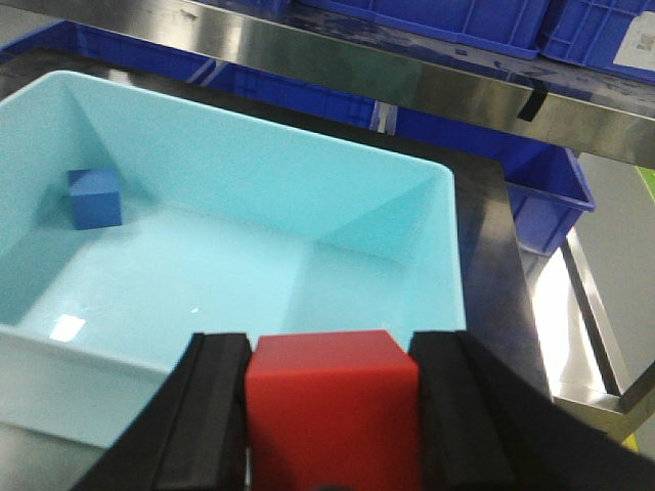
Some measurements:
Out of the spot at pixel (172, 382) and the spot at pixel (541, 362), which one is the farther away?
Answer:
spot at pixel (541, 362)
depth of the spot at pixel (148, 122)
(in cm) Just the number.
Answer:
41.1
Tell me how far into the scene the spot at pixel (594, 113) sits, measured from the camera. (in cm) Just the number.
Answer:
57.4
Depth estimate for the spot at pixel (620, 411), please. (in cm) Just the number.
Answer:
87.5
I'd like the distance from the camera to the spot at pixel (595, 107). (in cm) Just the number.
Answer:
57.1
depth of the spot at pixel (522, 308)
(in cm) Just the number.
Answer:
43.9
